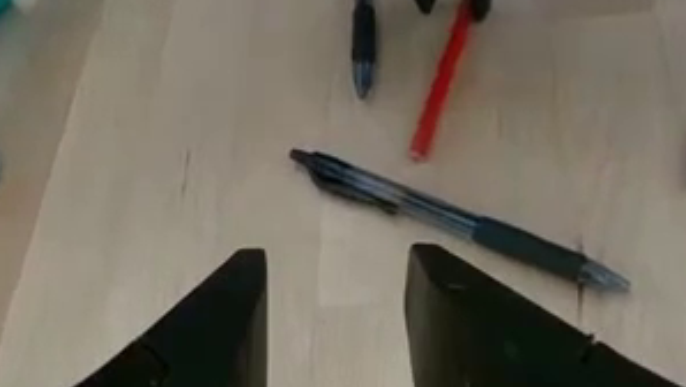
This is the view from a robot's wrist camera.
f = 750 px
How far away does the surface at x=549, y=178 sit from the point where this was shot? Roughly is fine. 0.30 meters.
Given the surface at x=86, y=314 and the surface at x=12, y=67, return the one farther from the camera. The surface at x=12, y=67.
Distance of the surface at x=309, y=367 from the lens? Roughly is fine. 0.28 meters.
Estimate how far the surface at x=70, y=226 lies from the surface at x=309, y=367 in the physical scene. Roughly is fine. 0.14 meters.
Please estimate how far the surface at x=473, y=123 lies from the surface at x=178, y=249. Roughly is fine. 0.14 meters.
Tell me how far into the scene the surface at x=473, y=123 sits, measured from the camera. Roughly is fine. 0.33 meters.
